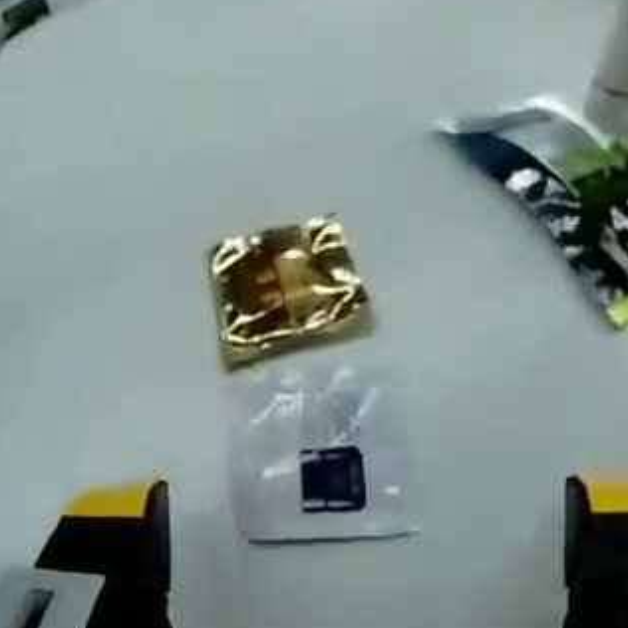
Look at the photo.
A tight bounding box around the gold sachet at (287, 287) must grow to also include the round white worktop at (173, 134). Which side edge has to be pushed outward, the left or right one? Format: JSON
=> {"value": "left"}
Which direction, left or right, is a sideways-moving arm going if it passes over the green-black packet at (585, 205) before the gold sachet at (287, 287)? Format: JSON
=> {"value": "left"}
In this photo, which edge of the green-black packet at (585, 205) faces toward the round white worktop at (173, 134): left or right? Format: JSON
=> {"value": "left"}
